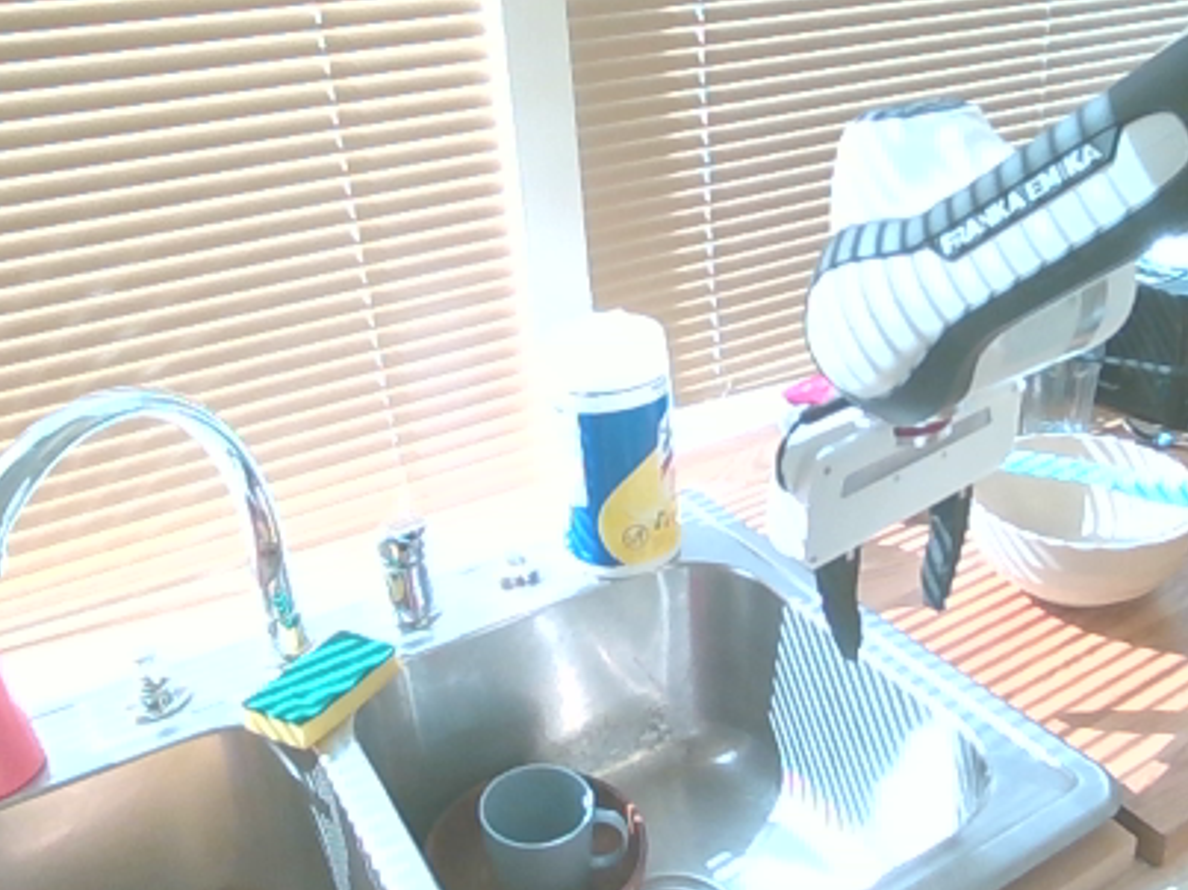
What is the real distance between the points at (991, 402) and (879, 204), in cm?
18.9
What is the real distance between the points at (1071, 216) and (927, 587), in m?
0.413
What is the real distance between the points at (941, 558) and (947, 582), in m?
0.019
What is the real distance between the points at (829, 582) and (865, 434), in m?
0.112
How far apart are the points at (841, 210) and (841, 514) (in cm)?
17.7
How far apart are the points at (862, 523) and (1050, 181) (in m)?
0.297
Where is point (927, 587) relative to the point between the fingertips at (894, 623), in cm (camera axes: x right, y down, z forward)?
2.7, -2.0, 2.2
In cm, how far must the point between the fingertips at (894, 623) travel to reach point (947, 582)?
4.7
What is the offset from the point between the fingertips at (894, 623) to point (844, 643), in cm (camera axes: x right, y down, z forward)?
-3.9, 0.7, -3.1
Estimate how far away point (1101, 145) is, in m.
0.430
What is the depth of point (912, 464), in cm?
71.2
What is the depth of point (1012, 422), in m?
0.766
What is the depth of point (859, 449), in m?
0.673
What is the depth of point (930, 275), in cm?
50.1
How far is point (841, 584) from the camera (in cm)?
72.2
